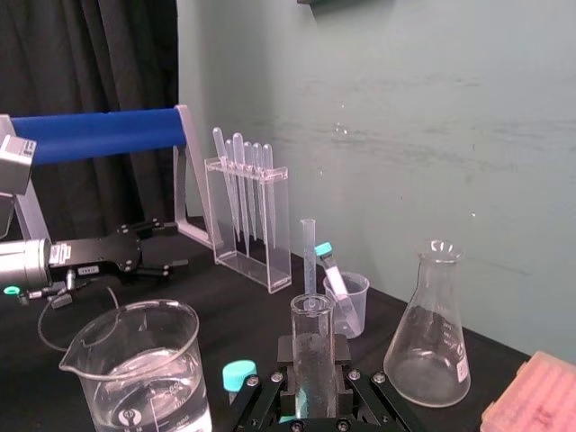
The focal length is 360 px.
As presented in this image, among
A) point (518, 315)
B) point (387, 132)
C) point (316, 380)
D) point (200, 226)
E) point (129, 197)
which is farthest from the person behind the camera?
point (129, 197)

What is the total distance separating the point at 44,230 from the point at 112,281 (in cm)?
13.7

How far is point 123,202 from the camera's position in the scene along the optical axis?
1067 millimetres

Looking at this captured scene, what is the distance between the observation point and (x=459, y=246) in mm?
717

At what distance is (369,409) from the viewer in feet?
0.447

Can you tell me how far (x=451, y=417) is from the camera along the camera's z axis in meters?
0.335

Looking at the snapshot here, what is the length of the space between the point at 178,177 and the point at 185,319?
512 mm

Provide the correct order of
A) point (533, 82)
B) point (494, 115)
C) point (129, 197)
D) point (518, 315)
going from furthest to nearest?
point (129, 197)
point (518, 315)
point (494, 115)
point (533, 82)

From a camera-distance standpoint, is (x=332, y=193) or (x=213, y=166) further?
(x=332, y=193)

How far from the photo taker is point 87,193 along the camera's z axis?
1069mm

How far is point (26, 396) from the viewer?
38.1 cm

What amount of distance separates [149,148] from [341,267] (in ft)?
1.967

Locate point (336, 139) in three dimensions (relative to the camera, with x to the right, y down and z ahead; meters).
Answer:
(0.119, -0.205, 0.896)

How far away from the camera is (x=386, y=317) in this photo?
1.592 feet

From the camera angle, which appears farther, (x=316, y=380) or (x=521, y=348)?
(x=521, y=348)

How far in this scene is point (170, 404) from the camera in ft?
0.861

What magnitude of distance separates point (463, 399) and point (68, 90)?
1115 mm

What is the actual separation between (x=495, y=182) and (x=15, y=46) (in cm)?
119.4

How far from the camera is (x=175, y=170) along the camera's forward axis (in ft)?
2.474

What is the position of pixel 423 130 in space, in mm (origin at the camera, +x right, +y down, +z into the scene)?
(271, -182, 713)

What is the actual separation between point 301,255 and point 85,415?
78.5 cm

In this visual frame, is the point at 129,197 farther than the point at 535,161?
Yes

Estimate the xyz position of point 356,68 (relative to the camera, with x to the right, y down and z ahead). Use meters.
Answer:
(0.153, -0.341, 0.797)
